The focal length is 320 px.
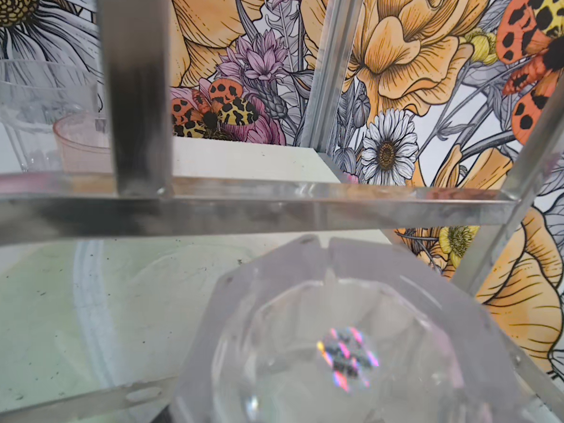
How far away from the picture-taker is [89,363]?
20.6 cm

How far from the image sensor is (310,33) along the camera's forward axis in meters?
0.54

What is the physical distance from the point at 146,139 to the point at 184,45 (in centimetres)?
49.0

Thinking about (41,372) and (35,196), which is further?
(41,372)

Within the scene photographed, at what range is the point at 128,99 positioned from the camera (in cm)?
7.5

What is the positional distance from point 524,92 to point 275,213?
0.29m

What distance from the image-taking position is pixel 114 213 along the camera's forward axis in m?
0.09

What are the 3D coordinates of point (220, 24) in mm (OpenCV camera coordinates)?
(-87, -259, 504)

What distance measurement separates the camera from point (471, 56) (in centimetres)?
31.8

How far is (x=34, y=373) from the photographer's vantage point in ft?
0.65

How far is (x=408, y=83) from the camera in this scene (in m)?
0.41

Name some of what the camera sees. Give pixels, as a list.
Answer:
- faceted cup [345,369]

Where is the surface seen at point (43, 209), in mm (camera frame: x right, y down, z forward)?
(-55, 0, 82)

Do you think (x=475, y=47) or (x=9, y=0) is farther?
(x=9, y=0)

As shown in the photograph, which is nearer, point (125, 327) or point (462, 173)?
point (125, 327)

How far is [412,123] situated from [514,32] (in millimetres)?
142

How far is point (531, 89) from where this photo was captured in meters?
0.26

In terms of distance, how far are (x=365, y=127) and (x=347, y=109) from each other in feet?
0.22
